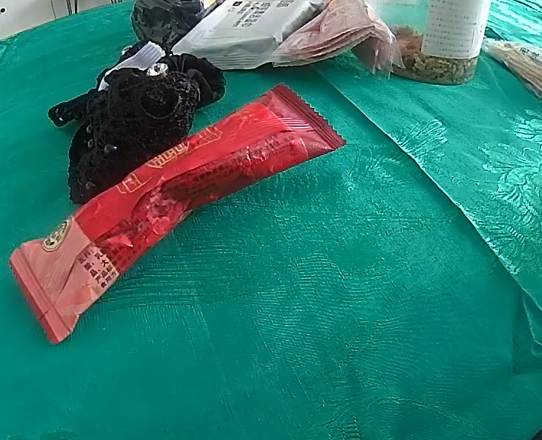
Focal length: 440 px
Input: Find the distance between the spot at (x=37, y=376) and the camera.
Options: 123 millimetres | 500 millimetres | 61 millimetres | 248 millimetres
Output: 123 millimetres
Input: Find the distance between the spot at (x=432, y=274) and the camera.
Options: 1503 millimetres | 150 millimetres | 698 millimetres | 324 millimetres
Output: 150 millimetres
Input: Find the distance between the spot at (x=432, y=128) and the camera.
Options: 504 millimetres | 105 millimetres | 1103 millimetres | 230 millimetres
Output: 230 millimetres
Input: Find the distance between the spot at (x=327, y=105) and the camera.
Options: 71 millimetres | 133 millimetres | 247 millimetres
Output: 247 millimetres
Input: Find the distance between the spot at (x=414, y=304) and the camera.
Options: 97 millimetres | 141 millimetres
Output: 141 millimetres
